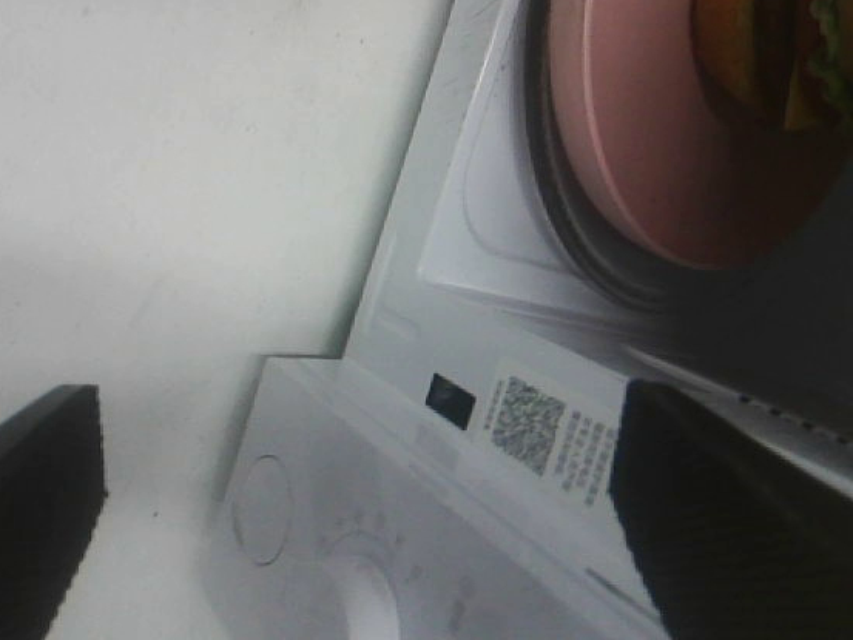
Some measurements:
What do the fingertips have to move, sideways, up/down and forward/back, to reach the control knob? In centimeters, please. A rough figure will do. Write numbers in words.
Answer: Right: zero centimetres; down: ten centimetres; forward: six centimetres
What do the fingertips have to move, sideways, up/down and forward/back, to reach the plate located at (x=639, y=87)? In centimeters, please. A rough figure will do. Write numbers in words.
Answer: Right: twelve centimetres; up: two centimetres; forward: twenty centimetres
